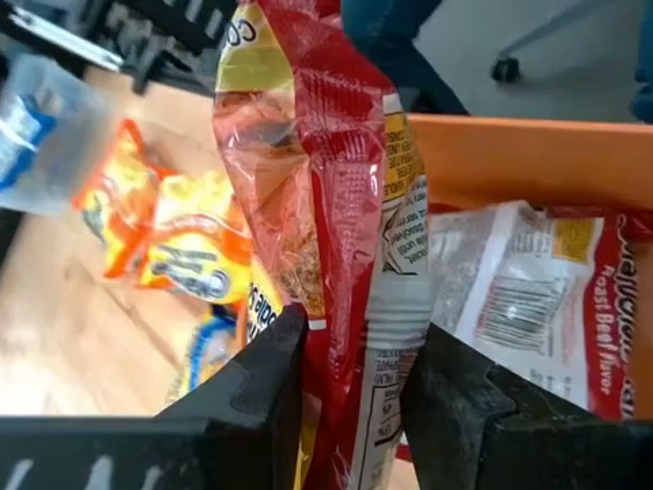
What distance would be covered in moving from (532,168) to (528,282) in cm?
4.7

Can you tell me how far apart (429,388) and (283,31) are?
7.8 cm

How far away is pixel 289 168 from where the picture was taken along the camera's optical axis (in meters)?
0.094

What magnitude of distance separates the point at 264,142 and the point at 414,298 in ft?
0.157

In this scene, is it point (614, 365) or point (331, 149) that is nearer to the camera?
point (331, 149)

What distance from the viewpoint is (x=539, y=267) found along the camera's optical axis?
17.1 centimetres

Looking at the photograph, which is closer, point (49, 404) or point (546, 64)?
point (49, 404)

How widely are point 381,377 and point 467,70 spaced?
4.421 ft

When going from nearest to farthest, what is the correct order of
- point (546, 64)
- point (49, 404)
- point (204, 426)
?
point (204, 426), point (49, 404), point (546, 64)

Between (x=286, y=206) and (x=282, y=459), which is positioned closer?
(x=282, y=459)

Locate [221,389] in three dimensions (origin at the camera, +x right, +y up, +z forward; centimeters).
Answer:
(-1.5, -2.1, 6.3)

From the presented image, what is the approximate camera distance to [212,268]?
32.8cm

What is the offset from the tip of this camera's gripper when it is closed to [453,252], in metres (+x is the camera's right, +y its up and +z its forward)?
(0.049, 0.017, 0.087)

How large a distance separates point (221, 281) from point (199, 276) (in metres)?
0.024

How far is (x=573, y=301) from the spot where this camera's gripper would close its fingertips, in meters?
0.102

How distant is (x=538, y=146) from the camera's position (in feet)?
0.549

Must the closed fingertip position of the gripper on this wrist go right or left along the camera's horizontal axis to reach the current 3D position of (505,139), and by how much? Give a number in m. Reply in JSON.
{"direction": "right", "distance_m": 0.062}

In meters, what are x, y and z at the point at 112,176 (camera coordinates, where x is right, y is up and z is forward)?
(-0.220, 0.070, 0.445)

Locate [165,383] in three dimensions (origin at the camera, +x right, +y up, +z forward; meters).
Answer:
(-0.139, -0.119, 0.373)

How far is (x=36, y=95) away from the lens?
553mm

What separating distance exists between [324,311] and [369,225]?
1.8 centimetres

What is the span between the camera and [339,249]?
81 mm

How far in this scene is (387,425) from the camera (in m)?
0.085

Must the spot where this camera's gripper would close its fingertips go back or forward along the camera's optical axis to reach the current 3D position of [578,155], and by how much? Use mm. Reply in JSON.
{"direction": "forward", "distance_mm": 52}

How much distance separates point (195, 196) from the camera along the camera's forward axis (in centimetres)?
35.7

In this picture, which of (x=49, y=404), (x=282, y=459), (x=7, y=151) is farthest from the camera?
(x=7, y=151)

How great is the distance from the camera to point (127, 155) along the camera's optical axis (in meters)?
0.446
